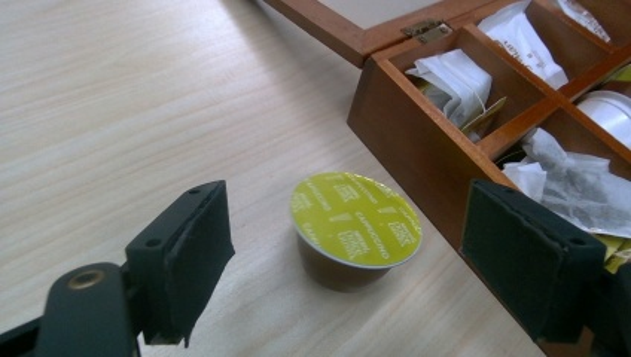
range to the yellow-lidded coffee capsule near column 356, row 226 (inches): 4.9
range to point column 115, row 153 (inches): 6.4
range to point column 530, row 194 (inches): 5.4
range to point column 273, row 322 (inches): 5.4
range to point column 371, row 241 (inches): 4.8
